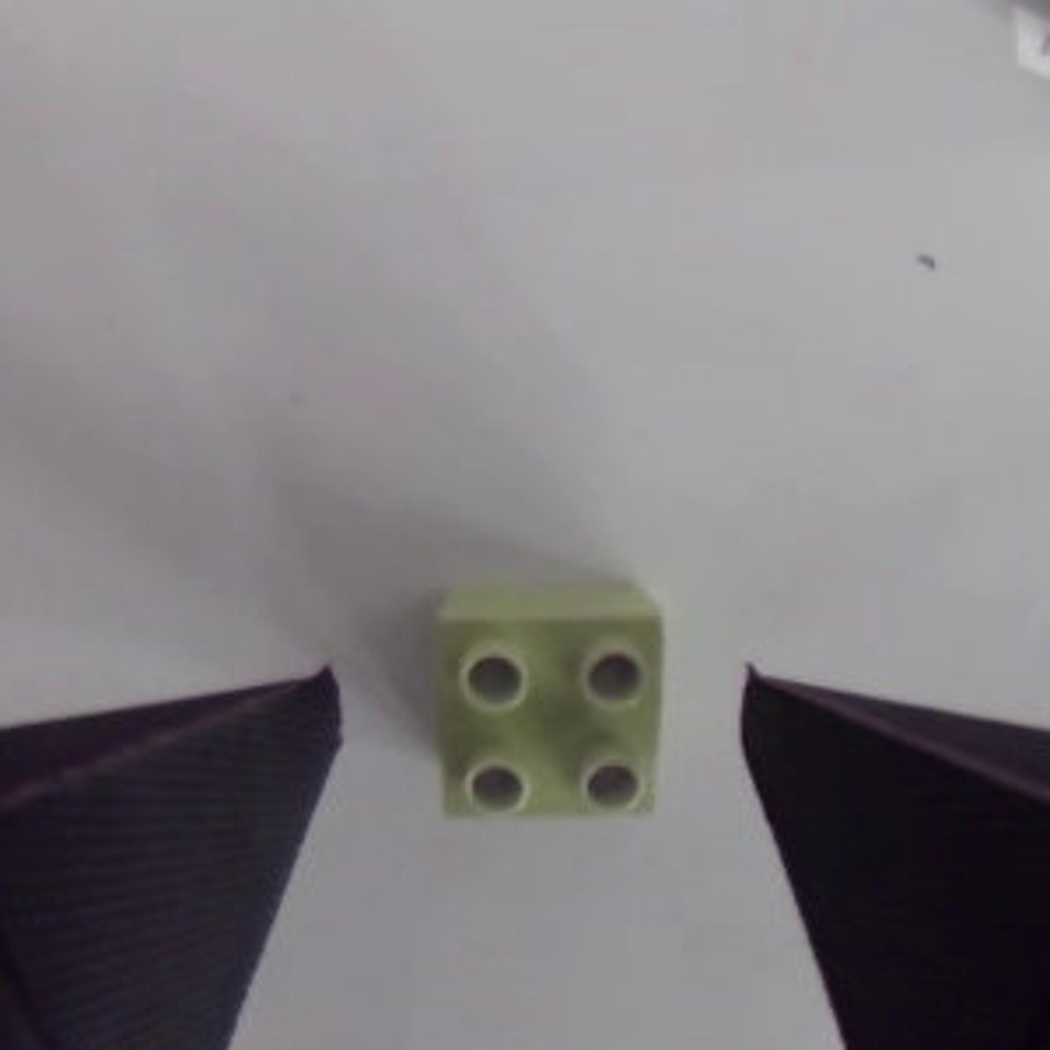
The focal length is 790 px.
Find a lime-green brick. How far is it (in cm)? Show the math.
Pixel: (575, 726)
Edge pixels: (442, 701), (659, 701)
Span in the image = 659 - 442 = 217 px
Actual span ≈ 3.0 cm
Depth = focal length × actual span / span in the image = 790 × 3.0 / 217 = 10.9 cm
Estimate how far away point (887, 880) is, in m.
0.066
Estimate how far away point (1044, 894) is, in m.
0.044
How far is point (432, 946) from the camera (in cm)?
13.1
